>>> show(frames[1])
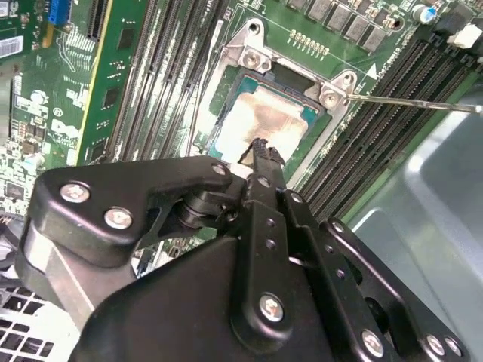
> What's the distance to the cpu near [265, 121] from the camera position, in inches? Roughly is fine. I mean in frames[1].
Around 6 in.
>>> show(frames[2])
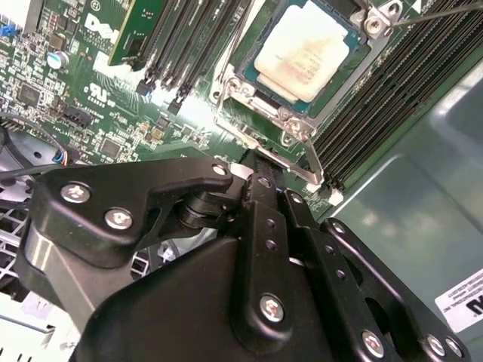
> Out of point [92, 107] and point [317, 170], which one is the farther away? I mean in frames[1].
Point [317, 170], by depth.
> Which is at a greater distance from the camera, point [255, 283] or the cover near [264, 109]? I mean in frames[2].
The cover near [264, 109] lies farther out.
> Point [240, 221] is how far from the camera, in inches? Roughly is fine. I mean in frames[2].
Looks like 4 in.
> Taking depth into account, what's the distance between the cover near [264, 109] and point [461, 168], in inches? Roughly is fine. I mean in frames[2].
Straight line: 4 in.
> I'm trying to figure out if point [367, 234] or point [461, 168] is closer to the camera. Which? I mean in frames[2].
Looks like point [461, 168].
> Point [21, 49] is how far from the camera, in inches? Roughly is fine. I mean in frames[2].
7 in or so.
